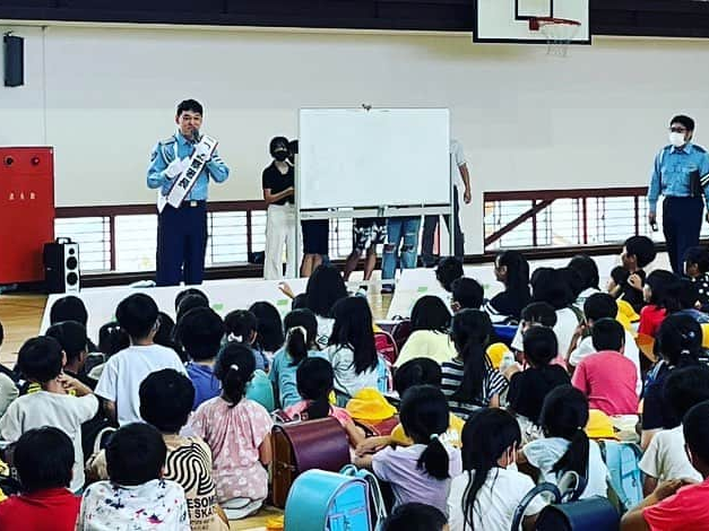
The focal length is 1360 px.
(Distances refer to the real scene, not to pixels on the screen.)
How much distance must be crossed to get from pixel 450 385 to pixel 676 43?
35.5 ft

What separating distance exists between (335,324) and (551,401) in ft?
5.98

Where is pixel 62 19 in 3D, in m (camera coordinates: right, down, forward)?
(-2.46, -2.07, 11.37)

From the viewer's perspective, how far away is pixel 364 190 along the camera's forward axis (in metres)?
11.6

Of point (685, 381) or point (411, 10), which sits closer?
point (685, 381)

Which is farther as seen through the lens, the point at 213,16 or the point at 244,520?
the point at 213,16

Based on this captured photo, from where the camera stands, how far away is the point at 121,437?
3.48 metres

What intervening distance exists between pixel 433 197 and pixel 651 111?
4.53 metres

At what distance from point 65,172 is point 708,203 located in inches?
220

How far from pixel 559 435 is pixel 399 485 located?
0.54 metres

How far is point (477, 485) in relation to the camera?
3.74 meters

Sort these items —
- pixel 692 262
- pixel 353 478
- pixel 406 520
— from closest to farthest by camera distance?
pixel 406 520 → pixel 353 478 → pixel 692 262

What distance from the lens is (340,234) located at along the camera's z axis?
545 inches

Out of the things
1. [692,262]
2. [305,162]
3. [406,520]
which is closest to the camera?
[406,520]

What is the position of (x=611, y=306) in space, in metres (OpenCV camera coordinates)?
(1.21, 0.20, 6.45)

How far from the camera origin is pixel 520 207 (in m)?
14.8

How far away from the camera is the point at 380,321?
348 inches

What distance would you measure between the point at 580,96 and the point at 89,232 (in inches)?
222

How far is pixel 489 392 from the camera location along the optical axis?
557 centimetres

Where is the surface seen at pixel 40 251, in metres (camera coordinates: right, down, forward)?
(-2.74, -0.12, 11.77)

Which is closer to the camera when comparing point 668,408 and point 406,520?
point 406,520

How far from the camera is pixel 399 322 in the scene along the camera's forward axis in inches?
313

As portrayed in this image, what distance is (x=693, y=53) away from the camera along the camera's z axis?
1567 cm
